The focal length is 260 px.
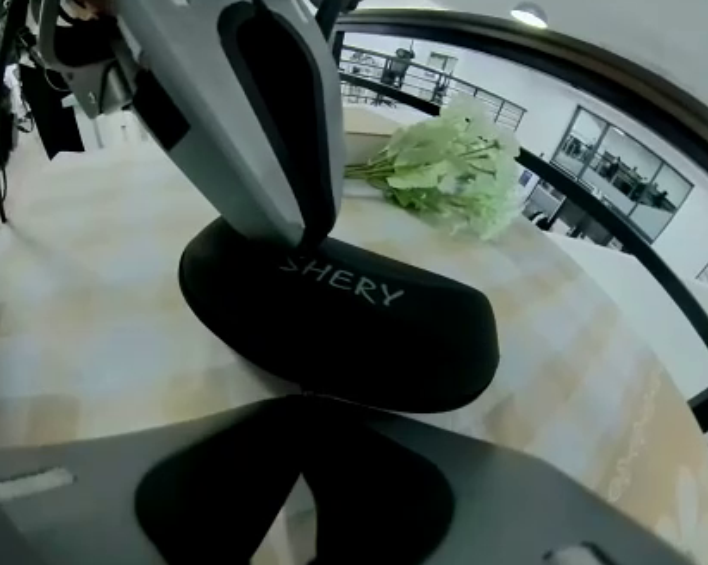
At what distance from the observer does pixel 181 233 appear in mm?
160

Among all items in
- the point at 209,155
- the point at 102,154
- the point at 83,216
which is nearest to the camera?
the point at 209,155

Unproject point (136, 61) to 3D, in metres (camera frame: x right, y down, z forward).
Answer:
(-0.078, -0.084, 0.057)

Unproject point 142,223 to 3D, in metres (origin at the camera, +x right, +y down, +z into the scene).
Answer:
(-0.160, -0.045, 0.156)

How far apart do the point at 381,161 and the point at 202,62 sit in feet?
0.666

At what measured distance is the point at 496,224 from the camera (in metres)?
0.246

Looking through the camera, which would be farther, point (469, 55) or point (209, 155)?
point (469, 55)

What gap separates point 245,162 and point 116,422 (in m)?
0.123

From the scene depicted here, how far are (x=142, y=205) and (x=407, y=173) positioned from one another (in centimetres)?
24.0

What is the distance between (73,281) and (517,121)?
6.689m

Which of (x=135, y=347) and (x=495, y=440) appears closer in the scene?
(x=135, y=347)

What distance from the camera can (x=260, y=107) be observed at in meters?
0.082

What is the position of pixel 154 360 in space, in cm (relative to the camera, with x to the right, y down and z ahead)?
(-9.5, 4.0, 10.1)

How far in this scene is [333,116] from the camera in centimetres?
11.2

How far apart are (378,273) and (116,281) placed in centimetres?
15.4

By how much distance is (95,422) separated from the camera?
73mm

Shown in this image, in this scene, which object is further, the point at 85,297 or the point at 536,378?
the point at 536,378

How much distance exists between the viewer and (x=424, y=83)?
405.8 centimetres

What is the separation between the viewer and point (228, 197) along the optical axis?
90mm

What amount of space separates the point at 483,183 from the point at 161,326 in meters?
0.303

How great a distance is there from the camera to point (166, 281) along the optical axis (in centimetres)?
13.1

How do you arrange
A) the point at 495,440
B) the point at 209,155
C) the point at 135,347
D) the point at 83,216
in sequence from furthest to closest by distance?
1. the point at 83,216
2. the point at 495,440
3. the point at 135,347
4. the point at 209,155

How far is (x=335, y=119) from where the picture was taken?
11.3 centimetres
